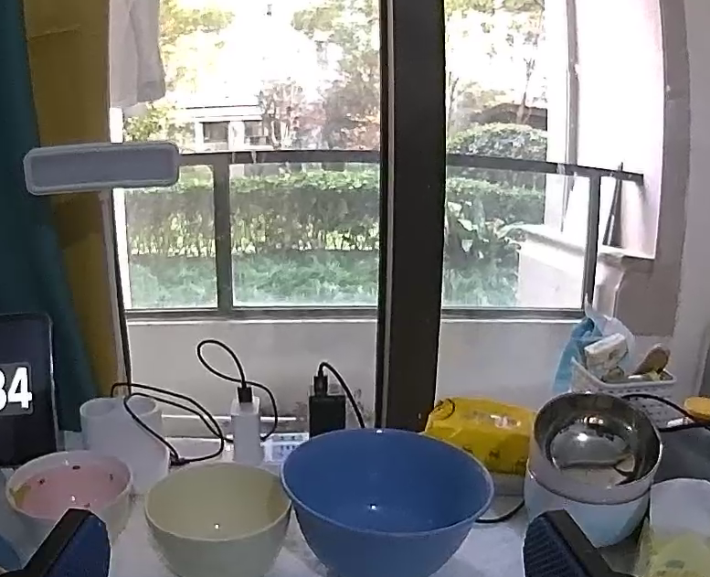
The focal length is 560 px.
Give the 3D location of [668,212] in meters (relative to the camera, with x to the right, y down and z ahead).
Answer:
(1.315, -0.349, 2.090)

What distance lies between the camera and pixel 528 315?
2.279 m

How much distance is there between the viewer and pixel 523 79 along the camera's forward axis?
2055mm

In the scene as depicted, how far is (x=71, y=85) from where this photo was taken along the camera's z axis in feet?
1.672

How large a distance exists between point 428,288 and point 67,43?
1.673ft

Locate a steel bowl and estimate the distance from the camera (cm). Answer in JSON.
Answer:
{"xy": [594, 439], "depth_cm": 46.0}

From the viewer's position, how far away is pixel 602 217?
230.8 centimetres

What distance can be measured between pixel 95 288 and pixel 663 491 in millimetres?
589

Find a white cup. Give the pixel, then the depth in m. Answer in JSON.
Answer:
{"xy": [117, 430], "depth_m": 0.537}

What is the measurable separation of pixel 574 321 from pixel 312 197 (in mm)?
1263

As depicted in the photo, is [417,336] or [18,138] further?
[417,336]

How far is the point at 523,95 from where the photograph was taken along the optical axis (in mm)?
2071

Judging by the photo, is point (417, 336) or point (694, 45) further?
point (694, 45)

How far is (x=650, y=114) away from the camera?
2025 mm

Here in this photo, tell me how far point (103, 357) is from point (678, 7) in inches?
97.77

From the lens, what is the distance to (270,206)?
5.220 feet

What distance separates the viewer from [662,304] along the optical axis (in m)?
2.174

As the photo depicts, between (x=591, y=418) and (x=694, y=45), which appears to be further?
(x=694, y=45)

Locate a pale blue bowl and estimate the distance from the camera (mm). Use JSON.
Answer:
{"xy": [601, 517], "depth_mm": 393}

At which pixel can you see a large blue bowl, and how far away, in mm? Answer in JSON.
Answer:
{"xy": [384, 503], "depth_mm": 474}

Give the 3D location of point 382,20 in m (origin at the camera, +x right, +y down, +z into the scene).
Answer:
(0.039, -0.344, 0.664)
